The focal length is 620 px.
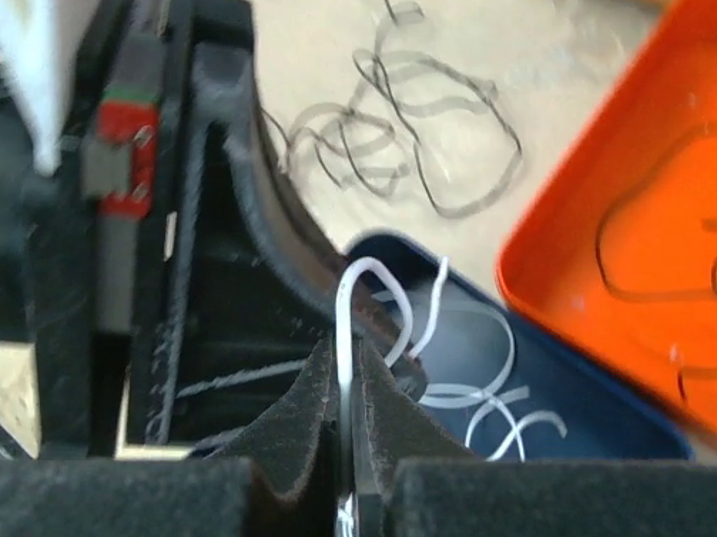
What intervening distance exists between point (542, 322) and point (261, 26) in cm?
31.2

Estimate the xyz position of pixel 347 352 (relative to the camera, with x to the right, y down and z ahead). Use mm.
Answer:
(-2, 18, 130)

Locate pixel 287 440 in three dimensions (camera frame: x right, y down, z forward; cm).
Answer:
(-1.0, 2.4, 8.4)

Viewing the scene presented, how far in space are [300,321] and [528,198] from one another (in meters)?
0.23

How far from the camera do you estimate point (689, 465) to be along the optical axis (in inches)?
1.35

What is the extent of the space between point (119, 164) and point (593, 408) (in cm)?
27.1

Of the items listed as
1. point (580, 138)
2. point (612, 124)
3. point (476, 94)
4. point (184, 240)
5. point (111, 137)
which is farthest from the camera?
point (476, 94)

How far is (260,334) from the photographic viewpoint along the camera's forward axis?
14.7 cm

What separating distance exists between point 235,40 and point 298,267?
0.05 m

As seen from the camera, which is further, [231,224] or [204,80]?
[231,224]

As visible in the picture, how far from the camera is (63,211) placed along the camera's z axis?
0.10 meters

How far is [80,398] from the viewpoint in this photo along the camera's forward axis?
123mm

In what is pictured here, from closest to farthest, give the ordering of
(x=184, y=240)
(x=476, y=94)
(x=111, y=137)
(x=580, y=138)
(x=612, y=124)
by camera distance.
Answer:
(x=111, y=137)
(x=184, y=240)
(x=580, y=138)
(x=612, y=124)
(x=476, y=94)

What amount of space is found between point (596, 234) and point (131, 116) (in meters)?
0.28

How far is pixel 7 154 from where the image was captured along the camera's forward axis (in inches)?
4.32

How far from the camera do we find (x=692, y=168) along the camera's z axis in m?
0.32

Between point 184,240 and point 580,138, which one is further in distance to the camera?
point 580,138

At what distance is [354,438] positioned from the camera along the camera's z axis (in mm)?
87

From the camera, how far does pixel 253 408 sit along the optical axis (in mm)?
159

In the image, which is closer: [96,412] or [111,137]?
[111,137]

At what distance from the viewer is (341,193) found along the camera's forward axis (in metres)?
0.39

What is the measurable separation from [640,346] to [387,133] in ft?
0.64

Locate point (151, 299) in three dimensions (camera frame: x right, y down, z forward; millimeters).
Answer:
(-38, 6, 114)
